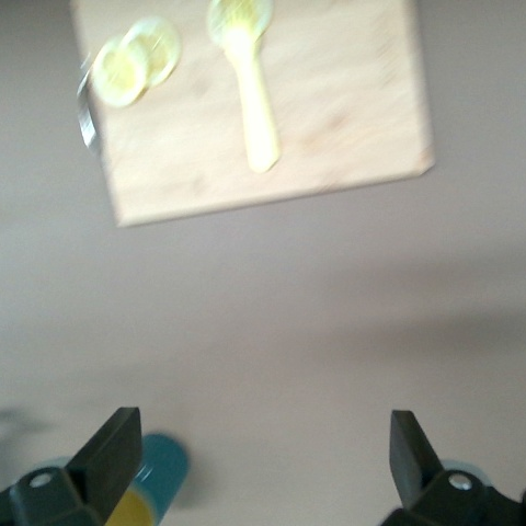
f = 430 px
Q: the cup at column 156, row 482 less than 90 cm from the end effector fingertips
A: yes
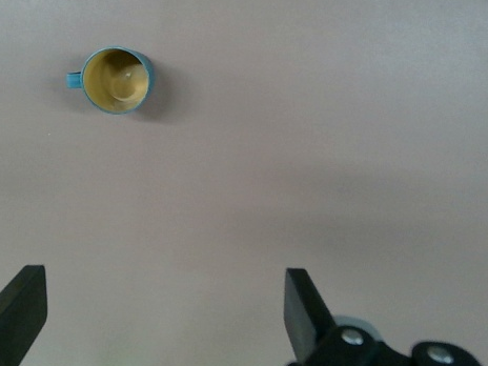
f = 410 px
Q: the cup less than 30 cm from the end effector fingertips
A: no
